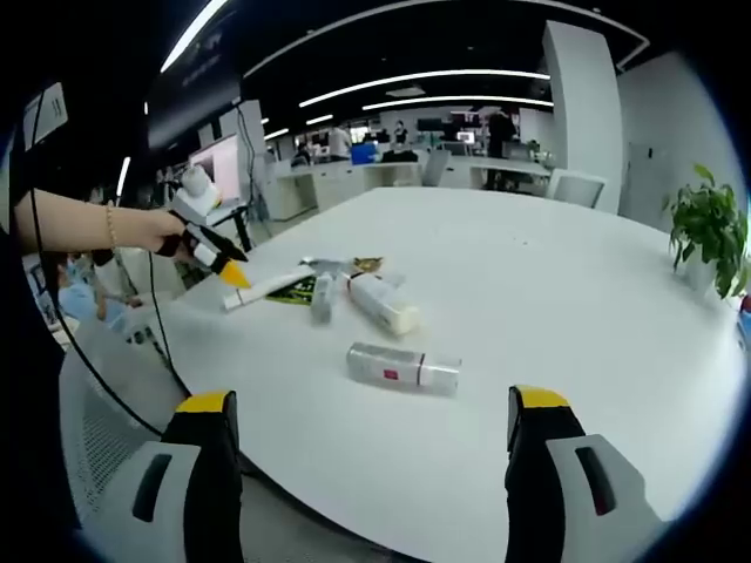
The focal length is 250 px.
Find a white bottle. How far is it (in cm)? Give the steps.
Pixel: (373, 296)
Edges: (369, 316), (393, 288)
Span in the image = sqrt((393 - 369)^2 + (316 - 288)^2) = 37 px
Physical span: about 5.0 cm
Depth = focal length * physical span / span in the image = 250 * 5.0 / 37 = 33.8 cm
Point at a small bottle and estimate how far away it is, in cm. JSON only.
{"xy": [377, 364], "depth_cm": 25.3}
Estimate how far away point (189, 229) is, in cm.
28.0
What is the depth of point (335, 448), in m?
0.194
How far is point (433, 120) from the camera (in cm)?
435.8
